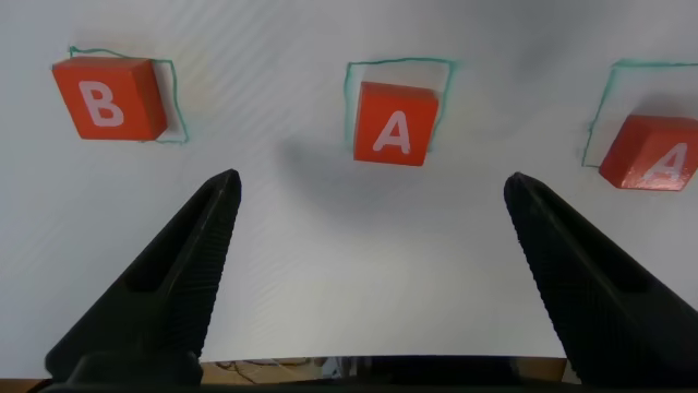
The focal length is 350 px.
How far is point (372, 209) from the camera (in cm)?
18.0
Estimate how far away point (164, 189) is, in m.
0.17
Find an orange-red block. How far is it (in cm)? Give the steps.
Position in the image: (398, 108)
Opposite edges: (392, 163), (400, 87)
Size in the image = √((400 - 392)² + (163 - 87)²) = 76 px
True size ≈ 3.0 cm
Depth = focal length · true size / size in the image = 350 · 3.0 / 76 = 13.8 cm
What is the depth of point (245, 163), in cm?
16.5
